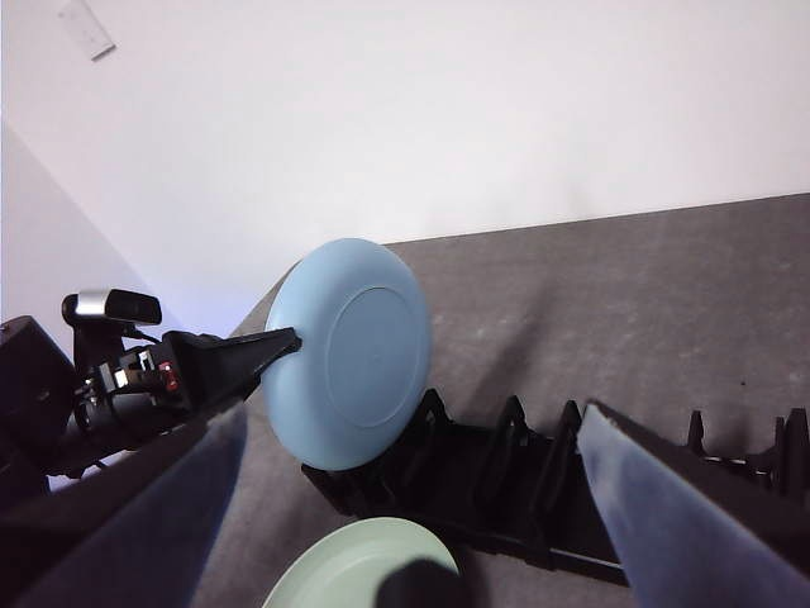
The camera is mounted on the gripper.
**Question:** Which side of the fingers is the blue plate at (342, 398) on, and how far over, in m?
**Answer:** left by 0.053

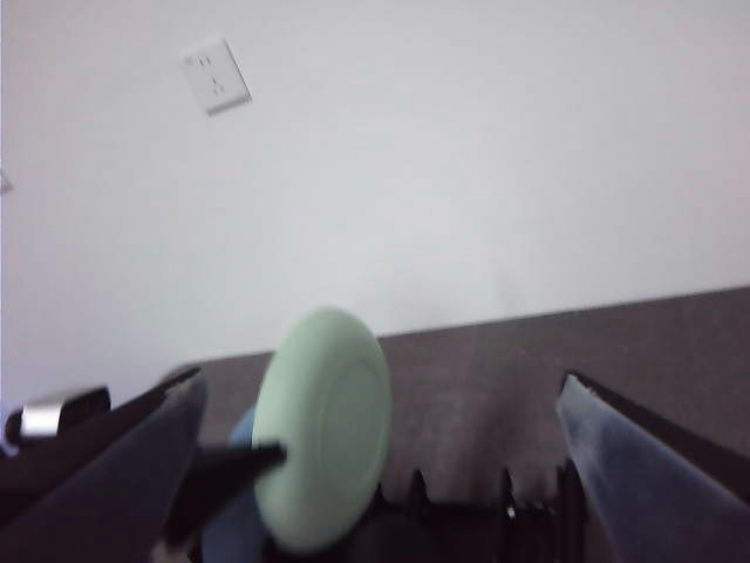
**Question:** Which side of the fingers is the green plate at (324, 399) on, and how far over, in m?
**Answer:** left by 0.043

